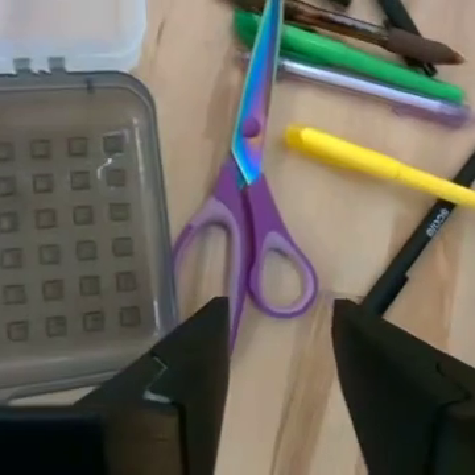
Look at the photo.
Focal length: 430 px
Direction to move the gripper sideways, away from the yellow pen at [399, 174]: left.
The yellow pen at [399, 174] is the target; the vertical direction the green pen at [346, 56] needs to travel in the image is down.
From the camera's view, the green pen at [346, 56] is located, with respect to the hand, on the right.
